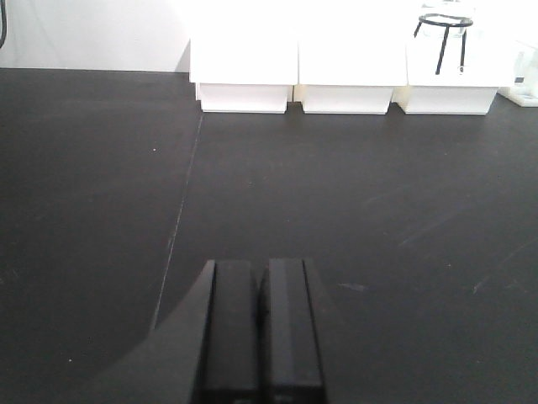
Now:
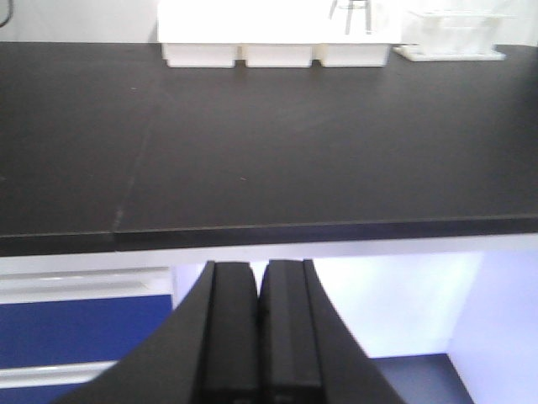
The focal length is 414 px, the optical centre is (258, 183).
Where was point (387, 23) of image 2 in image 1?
[493, 58]
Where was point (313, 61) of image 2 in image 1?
[391, 104]
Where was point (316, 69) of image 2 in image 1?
[395, 116]
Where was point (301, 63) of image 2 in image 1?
[376, 109]
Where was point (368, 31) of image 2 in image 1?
[461, 66]
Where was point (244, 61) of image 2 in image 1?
[300, 104]
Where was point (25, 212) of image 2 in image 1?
out of view
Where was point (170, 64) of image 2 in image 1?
[203, 107]
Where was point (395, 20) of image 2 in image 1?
[507, 55]
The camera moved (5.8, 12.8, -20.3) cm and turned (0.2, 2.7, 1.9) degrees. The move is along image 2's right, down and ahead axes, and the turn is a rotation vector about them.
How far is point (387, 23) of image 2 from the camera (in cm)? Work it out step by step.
In image 1: (493, 58)
Lens distortion: small
Corrected for the turn = (493, 58) rotated by (-0.2, -2.7, -1.9) degrees = (464, 55)
Parallax in x = 464 - 387 = 77 px
Pixels from centre = 464 - 258 = 206 px
Depth = (focal length * move right - pixels from centre * move ahead) / parallax = (414 * 5.8 - 206 * (-20.3)) / 77 = (2401.2 - (-4181.8)) / 77 = 6583 / 77 = 85.5 cm
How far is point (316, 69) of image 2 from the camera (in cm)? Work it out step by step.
In image 1: (395, 116)
Lens distortion: small
Corrected for the turn = (395, 116) rotated by (-0.2, -2.7, -1.9) degrees = (371, 114)
Parallax in x = 371 - 316 = 55 px
Pixels from centre = 371 - 258 = 113 px
Depth = (focal length * move right - pixels from centre * move ahead) / parallax = (414 * 5.8 - 113 * (-20.3)) / 55 = (2401.2 - (-2293.9)) / 55 = 4695.1 / 55 = 85.4 cm
